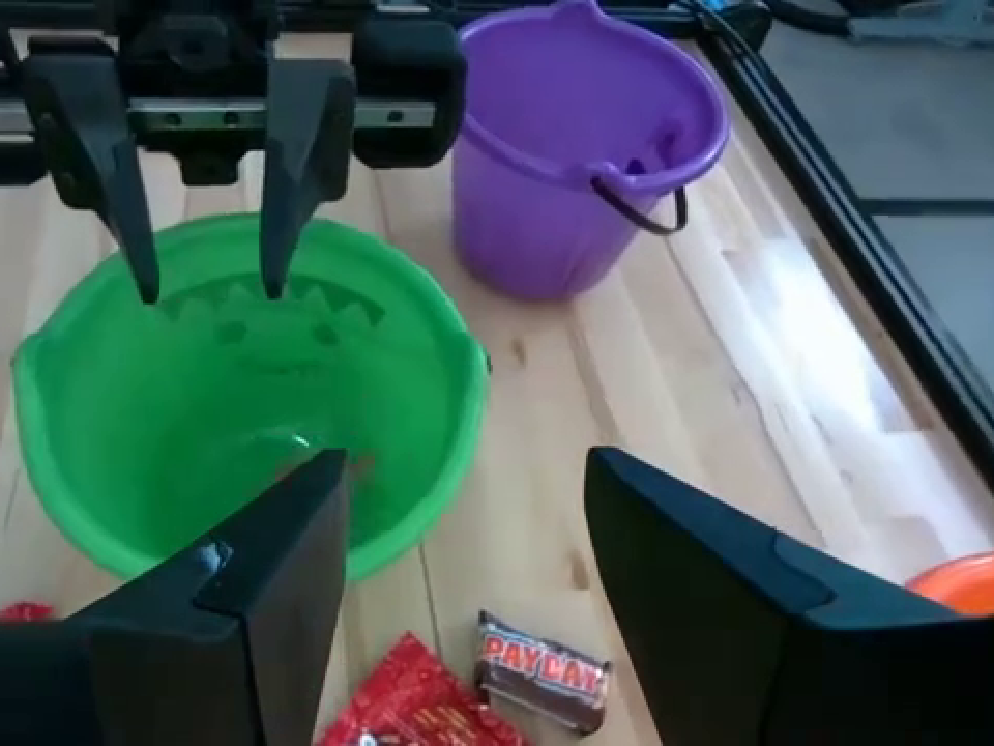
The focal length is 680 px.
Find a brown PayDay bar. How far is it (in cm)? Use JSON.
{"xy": [533, 670], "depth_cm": 31.0}
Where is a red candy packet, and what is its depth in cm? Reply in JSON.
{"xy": [413, 707], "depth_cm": 31.0}
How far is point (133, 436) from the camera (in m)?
0.315
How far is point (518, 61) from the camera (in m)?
0.428
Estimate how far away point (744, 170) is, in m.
0.569
